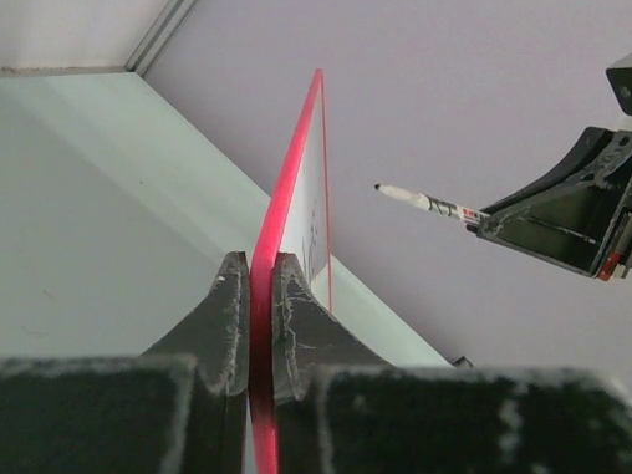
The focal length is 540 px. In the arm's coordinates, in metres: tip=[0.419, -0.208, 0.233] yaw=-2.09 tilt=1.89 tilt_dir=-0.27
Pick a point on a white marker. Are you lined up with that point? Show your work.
White marker: pixel (474, 220)
Where the gripper would land if lowered straight down: (265, 265)
Error right in the picture: about 0.171 m
Error up in the picture: about 0.195 m
Picture right, in the arm's axes = (cos(yaw), sin(yaw)) = (cos(-2.09), sin(-2.09)) = (-0.496, -0.868)
Picture up, in the arm's axes = (-sin(yaw), cos(yaw)) = (0.868, -0.496)
Move = error right * picture right + error up * picture up = 0.171 * (-0.496, -0.868) + 0.195 * (0.868, -0.496) = (0.084, -0.245) m
Goal = tip + move = (0.419, -0.208) + (0.084, -0.245) = (0.503, -0.453) m
Distance to move = sqrt(0.084^2 + (-0.245)^2) = 0.259 m
Lined up (within 0.02 m)? 0.259 >= 0.02, so no
